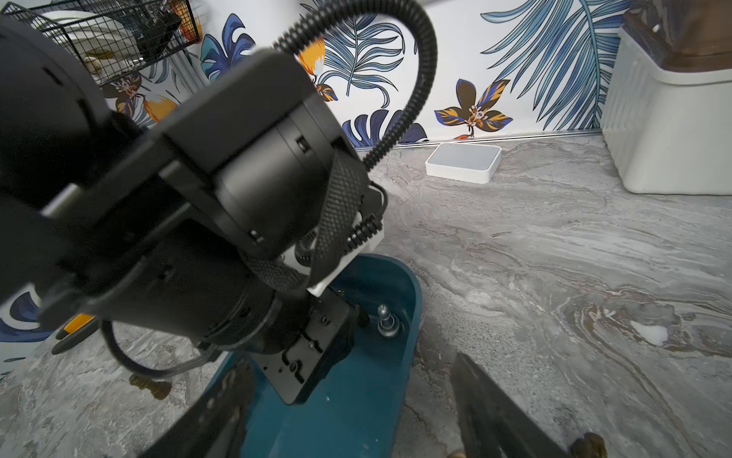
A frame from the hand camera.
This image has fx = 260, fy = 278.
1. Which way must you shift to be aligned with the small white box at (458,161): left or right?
right
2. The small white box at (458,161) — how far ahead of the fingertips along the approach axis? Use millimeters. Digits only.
361
